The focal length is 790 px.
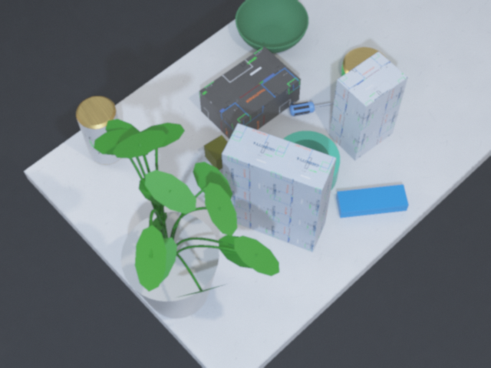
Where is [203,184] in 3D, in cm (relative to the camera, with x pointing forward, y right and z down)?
(107.9, -5.7, 0.1)

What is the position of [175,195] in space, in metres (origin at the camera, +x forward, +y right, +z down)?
(0.942, -0.084, 0.014)

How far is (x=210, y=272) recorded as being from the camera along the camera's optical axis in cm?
114.4

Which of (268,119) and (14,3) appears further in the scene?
(14,3)

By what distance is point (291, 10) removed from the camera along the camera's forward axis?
5.013 ft

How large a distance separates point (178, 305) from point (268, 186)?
22.0 cm

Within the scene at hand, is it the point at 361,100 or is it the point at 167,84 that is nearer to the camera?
the point at 361,100

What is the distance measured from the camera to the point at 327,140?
1.352m

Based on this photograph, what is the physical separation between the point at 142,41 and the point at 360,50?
106.3 centimetres

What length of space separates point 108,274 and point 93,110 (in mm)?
786

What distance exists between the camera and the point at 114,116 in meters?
1.298

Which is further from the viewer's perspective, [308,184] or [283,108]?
[283,108]

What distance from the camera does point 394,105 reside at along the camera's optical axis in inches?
52.02

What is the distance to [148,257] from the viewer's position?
2.756 feet

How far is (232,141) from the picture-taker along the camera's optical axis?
1159 millimetres

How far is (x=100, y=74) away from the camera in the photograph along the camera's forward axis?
2.311 meters

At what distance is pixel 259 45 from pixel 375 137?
0.918 feet
